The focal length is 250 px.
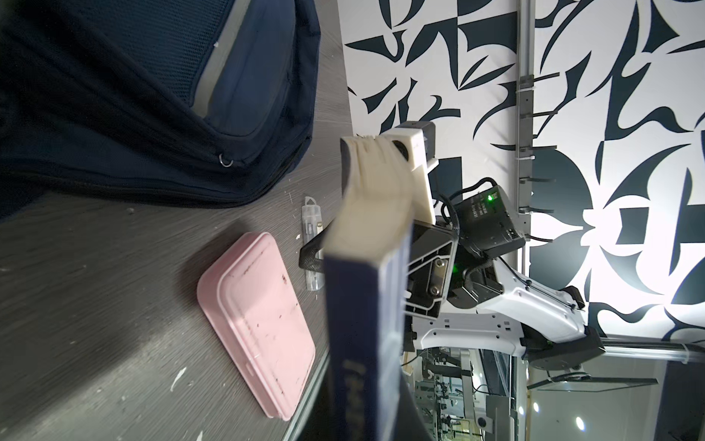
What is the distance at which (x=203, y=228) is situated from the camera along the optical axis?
9.21 inches

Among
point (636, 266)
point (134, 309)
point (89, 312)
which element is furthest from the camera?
point (636, 266)

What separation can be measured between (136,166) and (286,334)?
224 mm

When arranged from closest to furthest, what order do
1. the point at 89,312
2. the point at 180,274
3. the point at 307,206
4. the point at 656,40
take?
the point at 89,312 → the point at 180,274 → the point at 307,206 → the point at 656,40

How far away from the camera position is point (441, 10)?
2.028 feet

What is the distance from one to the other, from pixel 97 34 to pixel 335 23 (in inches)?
25.09

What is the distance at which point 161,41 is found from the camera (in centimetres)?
14.0

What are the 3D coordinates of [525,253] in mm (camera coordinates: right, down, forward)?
(488, 86, 701)

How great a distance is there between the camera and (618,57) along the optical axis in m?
0.546

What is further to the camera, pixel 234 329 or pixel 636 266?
pixel 636 266

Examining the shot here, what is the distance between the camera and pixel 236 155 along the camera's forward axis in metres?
0.207

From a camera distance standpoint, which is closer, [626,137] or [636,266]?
[626,137]

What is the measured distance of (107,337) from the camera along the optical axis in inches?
6.52

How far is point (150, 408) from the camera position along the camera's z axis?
0.618 feet

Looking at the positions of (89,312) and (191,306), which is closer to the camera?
(89,312)

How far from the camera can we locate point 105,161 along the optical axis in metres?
0.127

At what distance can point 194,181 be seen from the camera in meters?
0.171

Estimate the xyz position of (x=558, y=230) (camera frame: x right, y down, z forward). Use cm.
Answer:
(56.1, 2.6, 67.2)

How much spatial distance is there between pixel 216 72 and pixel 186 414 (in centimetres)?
24.7

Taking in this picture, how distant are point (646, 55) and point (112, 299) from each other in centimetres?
97.3

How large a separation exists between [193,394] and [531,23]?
0.860 m

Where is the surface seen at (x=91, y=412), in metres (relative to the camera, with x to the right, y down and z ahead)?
(-0.153, 0.105, 0.158)

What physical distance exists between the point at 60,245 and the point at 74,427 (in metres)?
0.096
